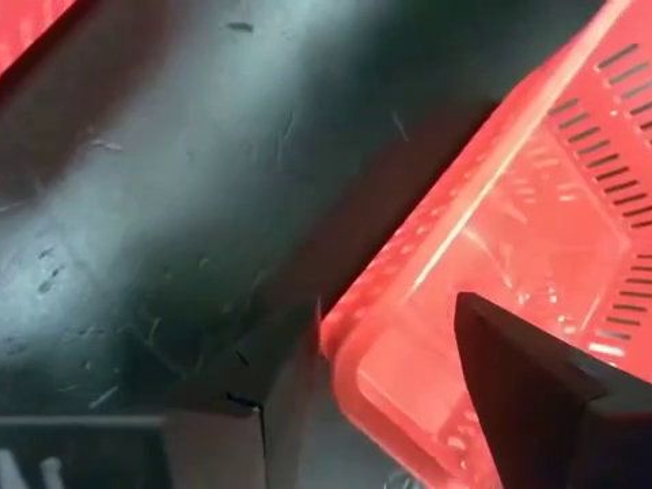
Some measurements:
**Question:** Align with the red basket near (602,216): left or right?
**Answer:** right

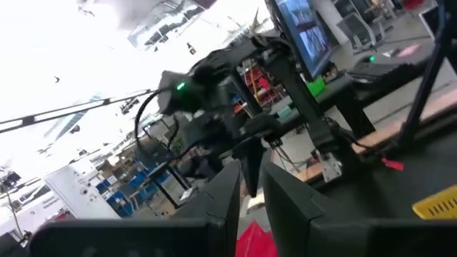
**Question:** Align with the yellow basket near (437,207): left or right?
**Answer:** right

